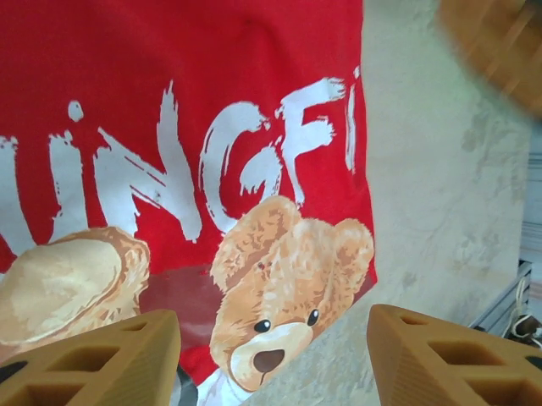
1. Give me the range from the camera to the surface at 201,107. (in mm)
140 mm
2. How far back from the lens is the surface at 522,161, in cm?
45.7 cm
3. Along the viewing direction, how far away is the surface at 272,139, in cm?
15.6 cm
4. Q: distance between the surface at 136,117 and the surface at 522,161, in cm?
52.5 cm
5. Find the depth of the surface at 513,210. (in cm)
46.5 cm
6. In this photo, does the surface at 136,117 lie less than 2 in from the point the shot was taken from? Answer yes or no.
no
